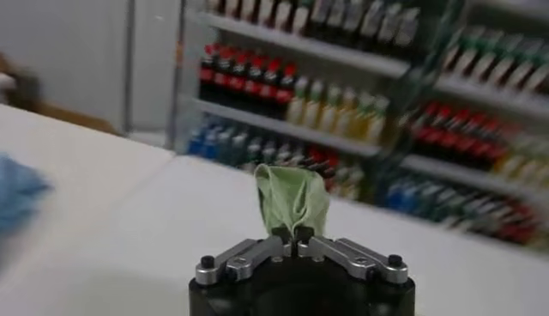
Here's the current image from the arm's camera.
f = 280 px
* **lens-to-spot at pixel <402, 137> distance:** 1158mm
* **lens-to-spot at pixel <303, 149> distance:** 1445mm
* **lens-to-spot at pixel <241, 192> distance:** 538mm
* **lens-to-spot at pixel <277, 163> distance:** 1355mm
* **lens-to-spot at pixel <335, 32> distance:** 1175mm
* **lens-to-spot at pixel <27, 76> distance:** 2034mm
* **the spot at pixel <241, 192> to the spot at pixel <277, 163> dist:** 822mm
